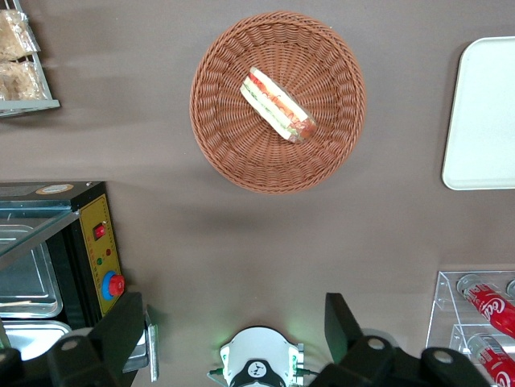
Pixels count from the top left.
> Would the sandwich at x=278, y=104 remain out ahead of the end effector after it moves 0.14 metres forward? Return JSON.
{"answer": true}
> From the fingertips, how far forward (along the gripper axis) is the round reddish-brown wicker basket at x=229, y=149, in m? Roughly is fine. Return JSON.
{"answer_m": 0.44}
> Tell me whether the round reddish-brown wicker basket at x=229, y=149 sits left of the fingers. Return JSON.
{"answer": true}
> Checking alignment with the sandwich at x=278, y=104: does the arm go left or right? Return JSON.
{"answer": "right"}
